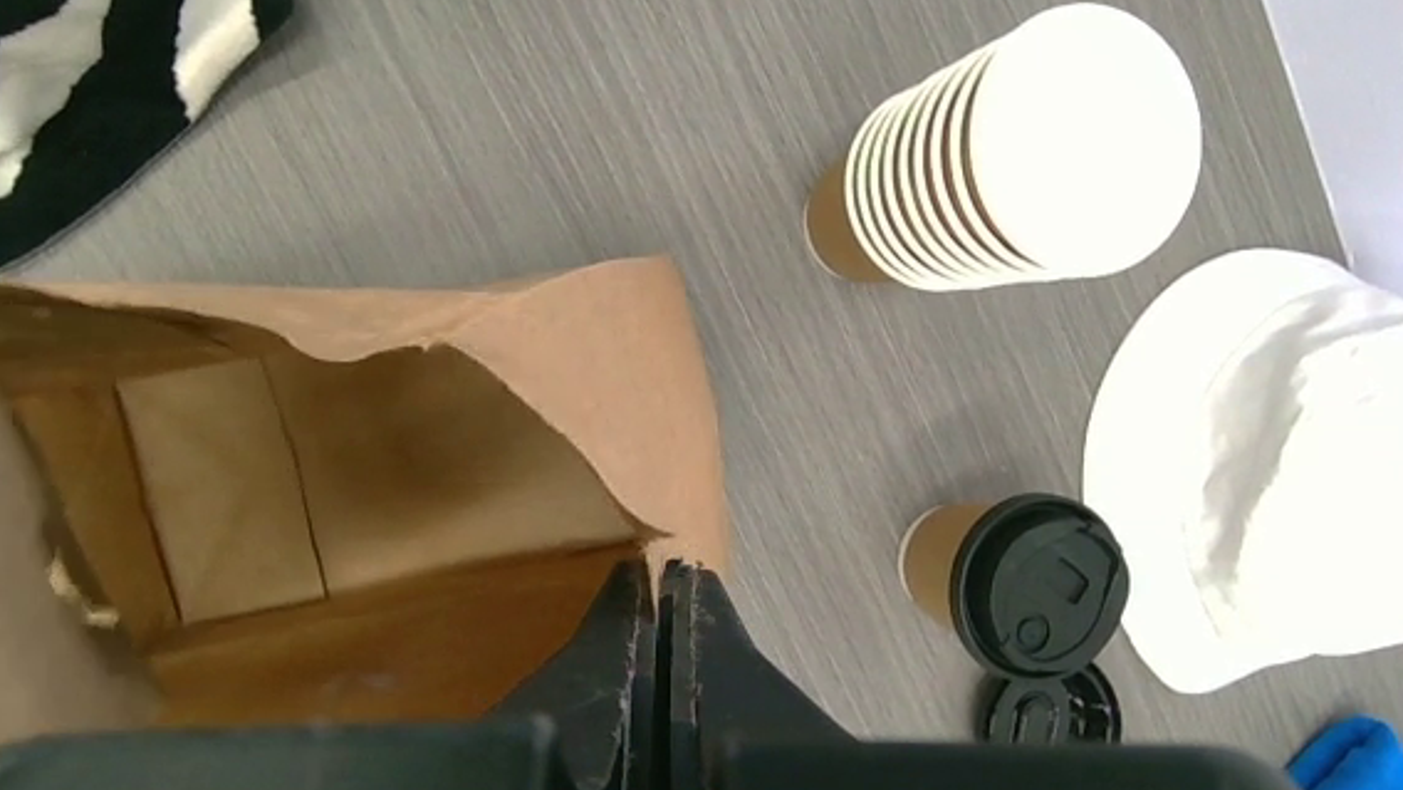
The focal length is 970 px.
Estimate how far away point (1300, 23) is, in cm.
55.1
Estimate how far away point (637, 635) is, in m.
0.107
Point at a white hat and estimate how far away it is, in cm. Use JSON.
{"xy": [1282, 434], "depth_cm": 47.2}
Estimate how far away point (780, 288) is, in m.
0.505
